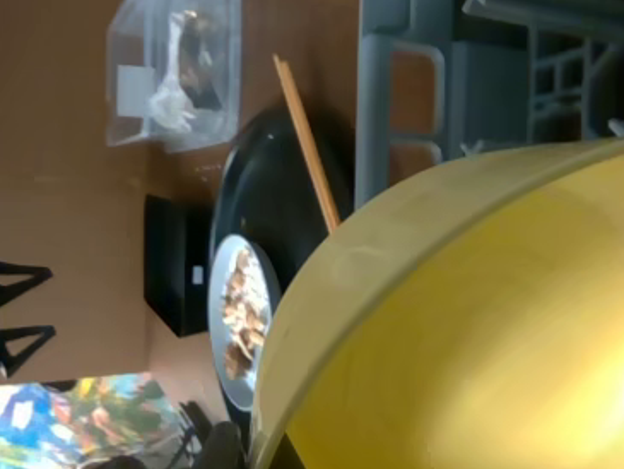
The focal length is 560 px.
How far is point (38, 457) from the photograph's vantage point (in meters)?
2.185

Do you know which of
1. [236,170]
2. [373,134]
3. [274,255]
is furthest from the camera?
[236,170]

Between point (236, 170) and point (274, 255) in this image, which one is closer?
point (274, 255)

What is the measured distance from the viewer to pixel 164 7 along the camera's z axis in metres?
0.695

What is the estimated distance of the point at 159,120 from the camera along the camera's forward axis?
2.428ft

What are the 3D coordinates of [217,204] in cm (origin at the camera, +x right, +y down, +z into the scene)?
(-11.3, -3.6, 65.8)

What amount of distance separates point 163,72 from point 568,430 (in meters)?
0.705

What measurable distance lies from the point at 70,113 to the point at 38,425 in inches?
66.59

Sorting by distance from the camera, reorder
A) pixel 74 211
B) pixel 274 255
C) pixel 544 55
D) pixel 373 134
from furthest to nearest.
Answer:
pixel 74 211 → pixel 274 255 → pixel 544 55 → pixel 373 134

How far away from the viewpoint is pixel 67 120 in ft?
3.263

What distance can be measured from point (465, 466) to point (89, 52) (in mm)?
1040

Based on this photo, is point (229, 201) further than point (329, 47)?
Yes

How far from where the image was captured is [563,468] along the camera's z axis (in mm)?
153

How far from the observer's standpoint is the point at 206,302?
722 millimetres

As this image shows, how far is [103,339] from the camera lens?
3.558 feet

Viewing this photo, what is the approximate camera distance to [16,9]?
932 mm

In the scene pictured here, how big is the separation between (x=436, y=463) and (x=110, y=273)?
3.326ft

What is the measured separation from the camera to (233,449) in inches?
3.15

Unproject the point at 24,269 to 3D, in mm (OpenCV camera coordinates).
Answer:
(-322, 39, 590)

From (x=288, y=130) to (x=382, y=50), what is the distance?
292mm

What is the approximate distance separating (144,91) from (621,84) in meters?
0.741

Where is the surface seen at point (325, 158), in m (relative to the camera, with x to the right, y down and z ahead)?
(0.010, -0.063, 0.467)

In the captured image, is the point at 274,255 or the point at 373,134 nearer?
the point at 373,134
